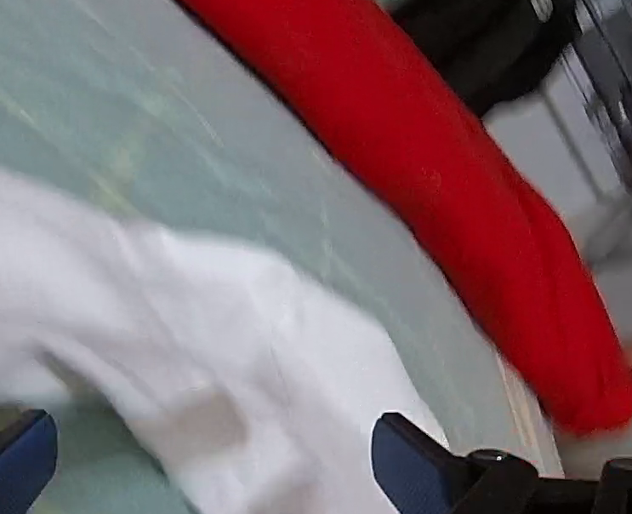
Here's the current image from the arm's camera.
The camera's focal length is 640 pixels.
Looking at the spot at pixel column 541, row 61 and the spot at pixel column 561, row 489, the camera sits closer to the spot at pixel column 561, row 489.
Measured point to point, the spot at pixel column 590, row 290 and the spot at pixel column 561, row 489 are 851 millimetres apart.
The spot at pixel column 219, row 14 appears at a camera distance of 499 millimetres.
Of the pair the spot at pixel column 628, row 189 and the spot at pixel column 373, row 31, the one farther out is the spot at pixel column 628, row 189.
From the lens, the spot at pixel column 590, row 290 is about 866 millimetres away.
The camera's distance to the spot at pixel column 330, row 357 comes out to 314 millimetres.
